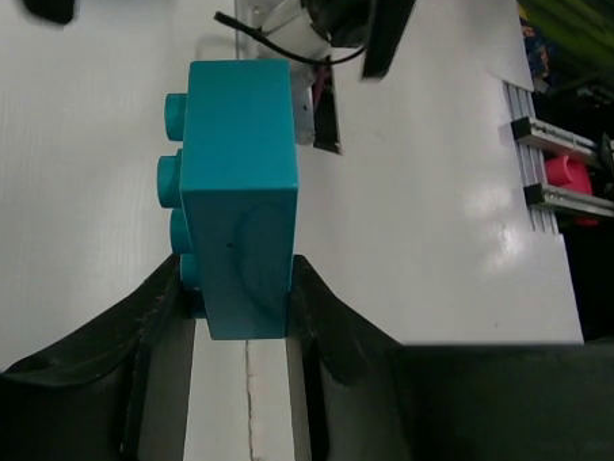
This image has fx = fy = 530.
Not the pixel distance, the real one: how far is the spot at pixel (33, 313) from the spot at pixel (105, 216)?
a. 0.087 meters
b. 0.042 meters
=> a.
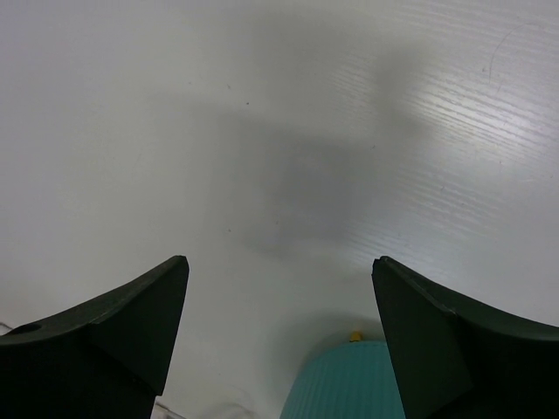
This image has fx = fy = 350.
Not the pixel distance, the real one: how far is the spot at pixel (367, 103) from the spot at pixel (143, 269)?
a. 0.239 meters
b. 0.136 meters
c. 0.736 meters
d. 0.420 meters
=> a.
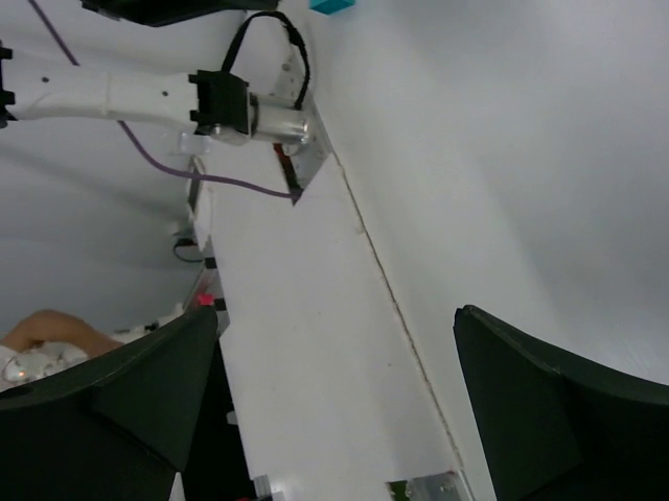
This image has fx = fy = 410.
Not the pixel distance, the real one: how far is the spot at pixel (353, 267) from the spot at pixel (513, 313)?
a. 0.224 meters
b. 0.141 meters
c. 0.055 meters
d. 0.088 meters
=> a.
